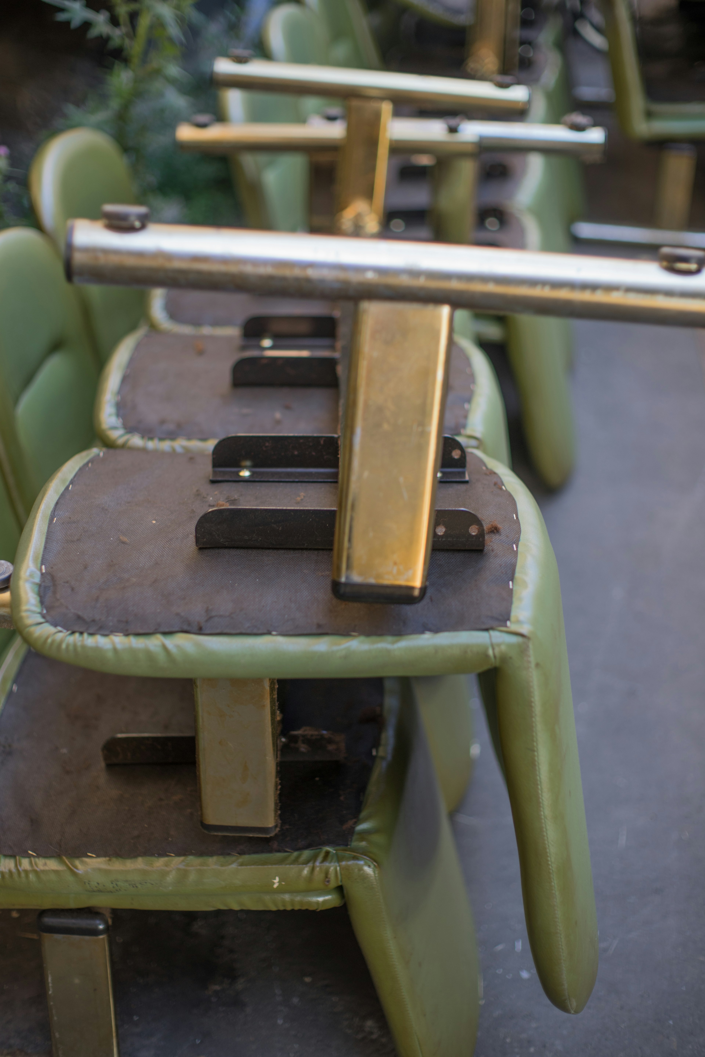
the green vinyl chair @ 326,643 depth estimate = 102.6 centimetres
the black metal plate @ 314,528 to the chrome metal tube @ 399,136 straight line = 72.1 centimetres
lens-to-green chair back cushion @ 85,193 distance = 170.4 centimetres
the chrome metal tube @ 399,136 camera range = 164.1 centimetres
